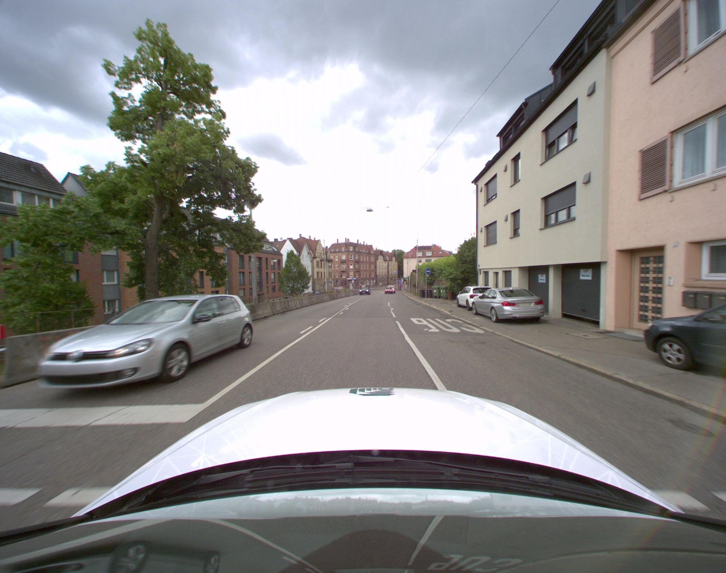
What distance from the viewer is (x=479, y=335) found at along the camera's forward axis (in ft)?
28.2

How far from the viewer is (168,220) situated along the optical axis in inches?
515

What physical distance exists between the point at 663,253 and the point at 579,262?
398 centimetres

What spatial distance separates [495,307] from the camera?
11.3 meters

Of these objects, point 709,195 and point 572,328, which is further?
point 572,328

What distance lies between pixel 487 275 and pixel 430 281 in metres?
14.2

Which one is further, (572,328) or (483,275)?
(483,275)

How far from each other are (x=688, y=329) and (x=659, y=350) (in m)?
0.72

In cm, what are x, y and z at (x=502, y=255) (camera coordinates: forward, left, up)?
(1632, -807, 178)

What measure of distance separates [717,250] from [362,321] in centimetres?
1015

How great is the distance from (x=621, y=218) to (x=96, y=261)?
35.5 metres

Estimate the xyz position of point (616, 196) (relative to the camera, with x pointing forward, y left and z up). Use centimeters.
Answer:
(837, -765, 269)

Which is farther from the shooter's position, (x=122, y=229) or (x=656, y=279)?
(x=122, y=229)

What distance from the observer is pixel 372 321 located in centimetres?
1152

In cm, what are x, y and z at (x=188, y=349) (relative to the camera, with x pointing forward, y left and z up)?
(491, 325, -116)

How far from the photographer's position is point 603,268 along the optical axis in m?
8.88

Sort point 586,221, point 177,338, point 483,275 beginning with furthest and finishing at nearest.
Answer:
point 483,275, point 586,221, point 177,338

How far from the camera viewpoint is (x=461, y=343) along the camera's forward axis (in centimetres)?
719

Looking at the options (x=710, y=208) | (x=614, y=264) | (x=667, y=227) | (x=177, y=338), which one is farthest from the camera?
(x=614, y=264)

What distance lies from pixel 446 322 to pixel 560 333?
400 centimetres

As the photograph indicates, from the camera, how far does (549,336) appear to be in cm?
783

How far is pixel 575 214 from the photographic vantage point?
9929 millimetres

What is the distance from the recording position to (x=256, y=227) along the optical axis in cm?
1817
